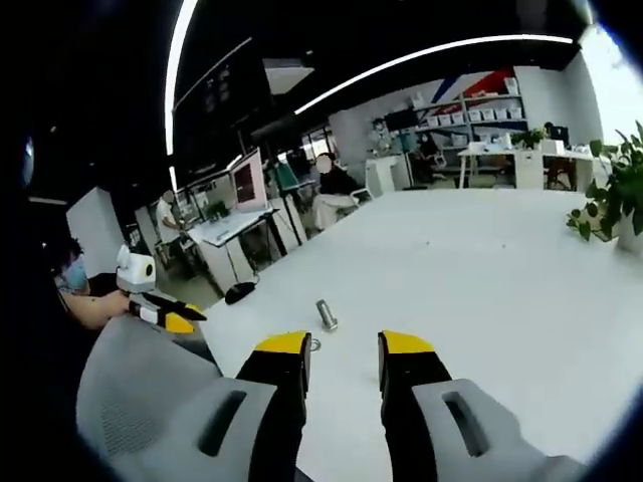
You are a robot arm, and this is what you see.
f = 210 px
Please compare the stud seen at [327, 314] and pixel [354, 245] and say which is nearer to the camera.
the stud seen at [327, 314]
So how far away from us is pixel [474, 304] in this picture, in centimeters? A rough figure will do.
32 centimeters
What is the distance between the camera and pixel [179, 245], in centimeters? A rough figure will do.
318 centimeters
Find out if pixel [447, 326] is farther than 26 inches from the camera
no
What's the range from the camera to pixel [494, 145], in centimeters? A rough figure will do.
219 centimeters
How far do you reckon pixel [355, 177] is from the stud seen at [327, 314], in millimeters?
2572 millimeters
